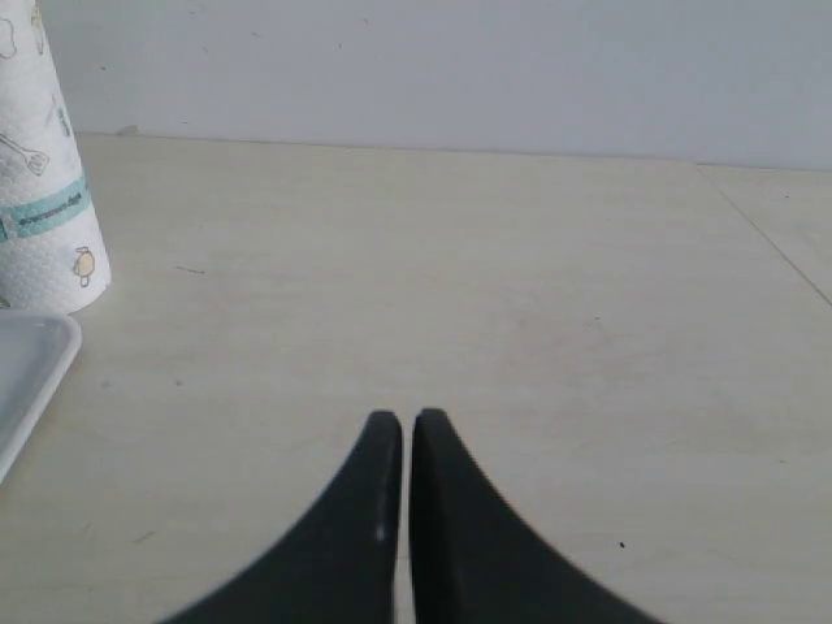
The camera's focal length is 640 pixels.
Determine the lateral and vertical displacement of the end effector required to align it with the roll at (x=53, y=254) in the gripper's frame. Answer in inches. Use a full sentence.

To line the gripper up with the roll at (x=53, y=254) in its own frame, it should move 8.4 inches to the left and 1.9 inches down.

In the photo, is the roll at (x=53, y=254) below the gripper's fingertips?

No.

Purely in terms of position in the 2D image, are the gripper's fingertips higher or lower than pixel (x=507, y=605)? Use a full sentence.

The gripper's fingertips are higher in the 2D image.

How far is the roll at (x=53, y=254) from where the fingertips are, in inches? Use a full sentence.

The separation between the fingertips and the roll at (x=53, y=254) measures 13.8 inches.

